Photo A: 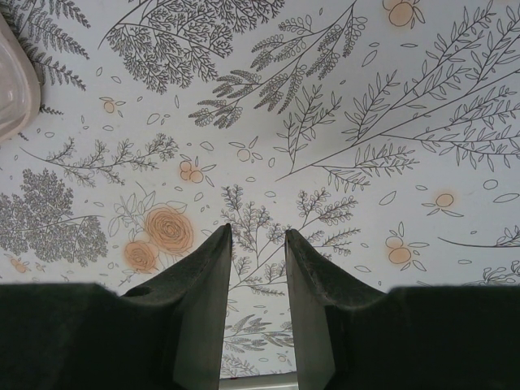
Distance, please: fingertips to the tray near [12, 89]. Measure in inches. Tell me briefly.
Roughly 7.4 inches.

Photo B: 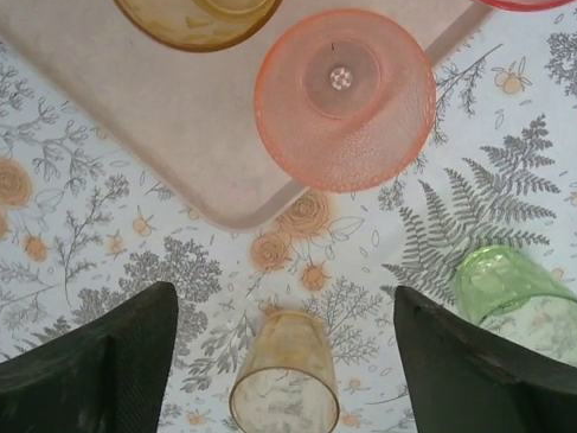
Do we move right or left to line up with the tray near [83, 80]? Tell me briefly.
My answer: left.

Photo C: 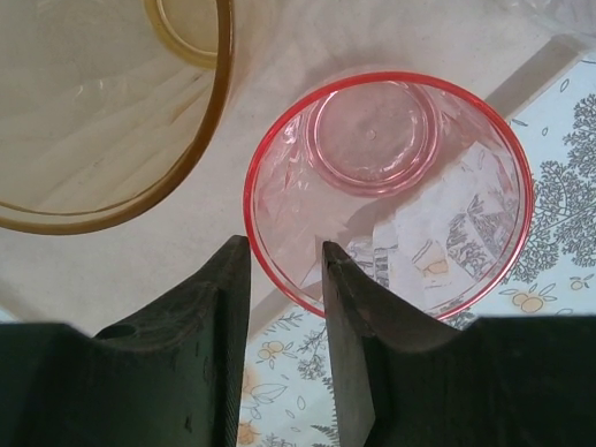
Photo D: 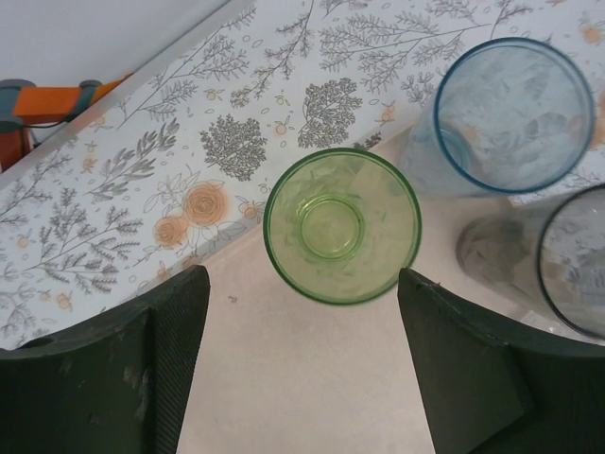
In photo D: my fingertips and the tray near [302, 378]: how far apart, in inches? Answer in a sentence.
I estimate 8.6 inches.

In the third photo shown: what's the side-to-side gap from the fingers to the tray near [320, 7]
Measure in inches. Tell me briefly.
Looks like 0.6 inches to the right.

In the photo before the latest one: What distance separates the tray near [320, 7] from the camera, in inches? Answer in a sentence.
I'd say 7.7 inches.

